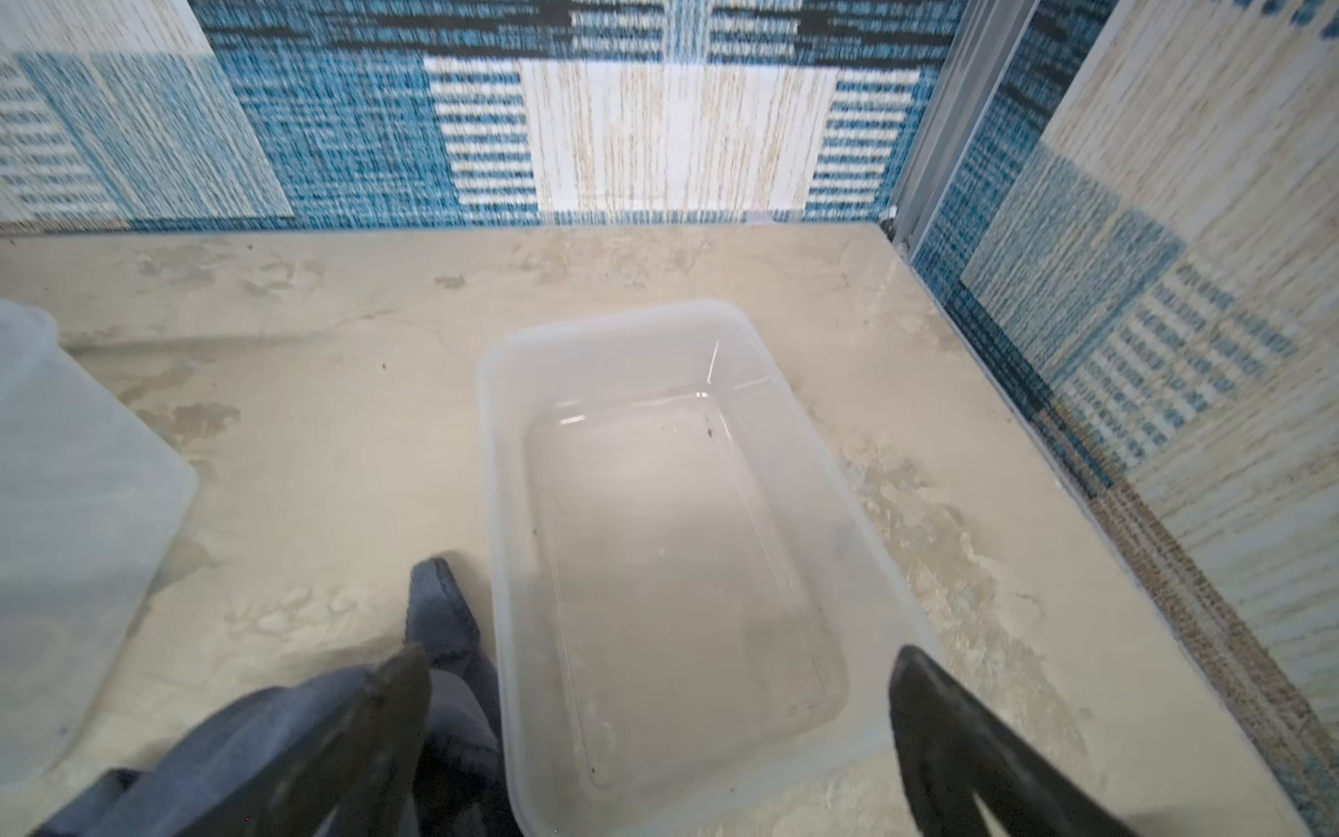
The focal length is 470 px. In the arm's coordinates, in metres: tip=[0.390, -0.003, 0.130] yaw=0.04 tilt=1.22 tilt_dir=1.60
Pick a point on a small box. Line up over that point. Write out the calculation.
Small box: at (674, 549)
Spot straight below the gripper: (652, 786)
Gap right in the picture ≈ 0.009 m
Gap up in the picture ≈ 0.095 m
Picture right, in the arm's axes = (cos(yaw), sin(yaw)) = (cos(0.04), sin(0.04)) = (0.999, 0.040)
Picture up, in the arm's axes = (-sin(yaw), cos(yaw)) = (-0.040, 0.999)
Move = gap right × picture right + gap up × picture up = 0.009 × (0.999, 0.040) + 0.095 × (-0.040, 0.999) = (0.005, 0.095) m
Target = tip + move = (0.390, -0.003) + (0.005, 0.095) = (0.395, 0.092) m
Length of the move = √(0.005² + 0.095²) = 0.095 m
Lined up before the move (within 0.02 m)? 0.095 ≥ 0.02, so no
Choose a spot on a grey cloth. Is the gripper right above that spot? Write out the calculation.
Grey cloth: at (442, 630)
Spot straight below the gripper: (652, 786)
Gap right in the picture ≈ -0.094 m
Gap up in the picture ≈ 0.048 m
Picture right, in the arm's axes = (cos(yaw), sin(yaw)) = (cos(0.04), sin(0.04)) = (0.999, 0.040)
Picture up, in the arm's axes = (-sin(yaw), cos(yaw)) = (-0.040, 0.999)
Move = gap right × picture right + gap up × picture up = -0.094 × (0.999, 0.040) + 0.048 × (-0.040, 0.999) = (-0.096, 0.044) m
Target = tip + move = (0.390, -0.003) + (-0.096, 0.044) = (0.294, 0.041) m
Length of the move = √((-0.096)² + 0.044²) = 0.106 m
Lined up (within 0.02 m)? 0.106 ≥ 0.02, so no
